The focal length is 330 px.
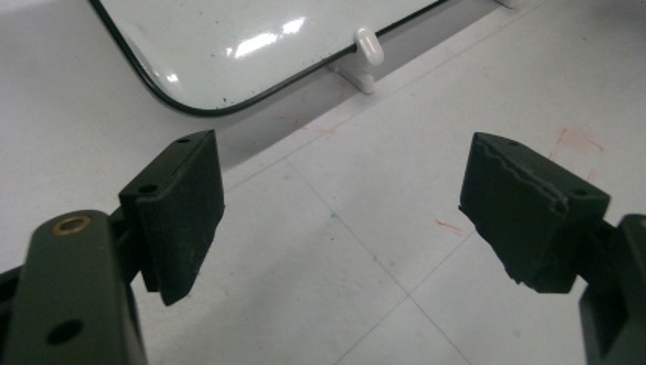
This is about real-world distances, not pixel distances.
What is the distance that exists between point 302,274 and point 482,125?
0.142 metres

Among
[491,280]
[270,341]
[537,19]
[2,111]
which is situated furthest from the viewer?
[537,19]

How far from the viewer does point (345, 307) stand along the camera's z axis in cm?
14.2

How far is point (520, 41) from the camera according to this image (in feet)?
0.821

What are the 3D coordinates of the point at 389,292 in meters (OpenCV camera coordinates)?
(0.029, 0.049, 0.147)

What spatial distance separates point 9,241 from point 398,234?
176 millimetres

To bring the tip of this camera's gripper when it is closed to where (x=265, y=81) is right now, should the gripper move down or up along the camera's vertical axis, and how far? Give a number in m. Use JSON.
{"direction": "up", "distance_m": 0.045}

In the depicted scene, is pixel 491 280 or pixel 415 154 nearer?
pixel 491 280

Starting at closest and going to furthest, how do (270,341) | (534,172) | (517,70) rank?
(534,172)
(270,341)
(517,70)

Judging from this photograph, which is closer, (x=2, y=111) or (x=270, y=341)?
(x=270, y=341)

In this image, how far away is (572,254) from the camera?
75mm

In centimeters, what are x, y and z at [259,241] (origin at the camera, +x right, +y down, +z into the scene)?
(-3.0, 2.7, 15.5)

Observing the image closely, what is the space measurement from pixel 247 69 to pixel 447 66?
0.474 ft

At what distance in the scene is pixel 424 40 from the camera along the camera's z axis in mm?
243

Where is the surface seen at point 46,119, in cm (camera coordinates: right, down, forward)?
(-15.6, -3.6, 18.5)

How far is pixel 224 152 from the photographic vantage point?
0.180 m

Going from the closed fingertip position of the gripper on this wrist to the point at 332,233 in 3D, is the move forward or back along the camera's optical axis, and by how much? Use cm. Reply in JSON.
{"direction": "forward", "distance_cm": 5.2}

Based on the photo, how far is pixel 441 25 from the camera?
10.02 inches

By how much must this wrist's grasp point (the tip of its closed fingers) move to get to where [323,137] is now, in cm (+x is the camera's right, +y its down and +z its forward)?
(-0.4, -2.1, 8.1)

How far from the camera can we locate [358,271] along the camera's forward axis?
15.0 cm

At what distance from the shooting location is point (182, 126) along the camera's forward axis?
190 mm

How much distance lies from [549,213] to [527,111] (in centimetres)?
16.8

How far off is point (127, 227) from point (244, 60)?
10.7 cm

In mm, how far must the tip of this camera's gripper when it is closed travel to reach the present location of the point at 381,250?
65

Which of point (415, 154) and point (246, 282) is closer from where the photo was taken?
point (246, 282)

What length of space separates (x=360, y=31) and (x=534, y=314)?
166 millimetres

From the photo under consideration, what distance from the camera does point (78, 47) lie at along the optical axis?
8.50 inches
